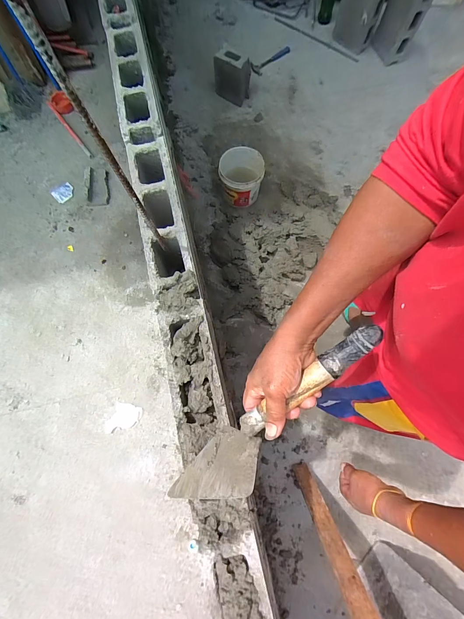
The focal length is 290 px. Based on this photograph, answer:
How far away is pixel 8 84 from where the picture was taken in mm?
1660

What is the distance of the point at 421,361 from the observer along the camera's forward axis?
27.6cm

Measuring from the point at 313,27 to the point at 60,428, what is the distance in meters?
2.601

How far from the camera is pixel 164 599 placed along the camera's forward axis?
1019 mm

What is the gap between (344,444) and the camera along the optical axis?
1156 millimetres

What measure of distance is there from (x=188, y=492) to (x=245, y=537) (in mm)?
148

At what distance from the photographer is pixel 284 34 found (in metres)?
1.831

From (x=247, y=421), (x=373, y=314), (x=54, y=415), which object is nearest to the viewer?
(x=247, y=421)

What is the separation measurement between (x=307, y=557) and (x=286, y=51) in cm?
257.6

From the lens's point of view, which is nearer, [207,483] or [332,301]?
[332,301]

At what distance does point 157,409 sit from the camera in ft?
3.941

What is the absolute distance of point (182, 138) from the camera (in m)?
1.662

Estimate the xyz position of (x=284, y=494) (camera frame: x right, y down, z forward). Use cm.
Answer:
(19.7, 69.1, 110.2)

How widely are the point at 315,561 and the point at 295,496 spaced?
214 millimetres

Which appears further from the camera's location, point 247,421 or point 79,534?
point 79,534

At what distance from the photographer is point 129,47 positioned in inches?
33.67

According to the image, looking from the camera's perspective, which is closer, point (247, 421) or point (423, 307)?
point (423, 307)

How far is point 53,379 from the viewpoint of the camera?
1240 mm

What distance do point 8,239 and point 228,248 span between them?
109.5 cm

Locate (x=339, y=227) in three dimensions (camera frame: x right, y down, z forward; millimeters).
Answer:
(117, -89, 321)

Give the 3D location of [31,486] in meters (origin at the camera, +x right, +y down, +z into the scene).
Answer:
(-0.760, 0.671, 1.117)

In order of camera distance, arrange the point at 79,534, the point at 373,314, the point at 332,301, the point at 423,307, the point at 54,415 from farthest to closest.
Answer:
the point at 54,415
the point at 79,534
the point at 373,314
the point at 332,301
the point at 423,307

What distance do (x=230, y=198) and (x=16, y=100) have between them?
142.4cm
